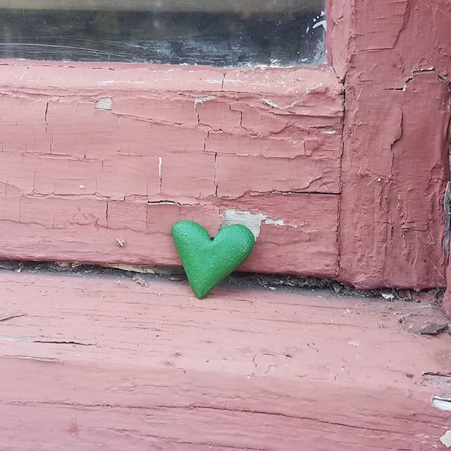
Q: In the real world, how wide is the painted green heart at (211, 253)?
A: 3.7 cm
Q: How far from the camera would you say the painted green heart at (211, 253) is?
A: 38.8 cm
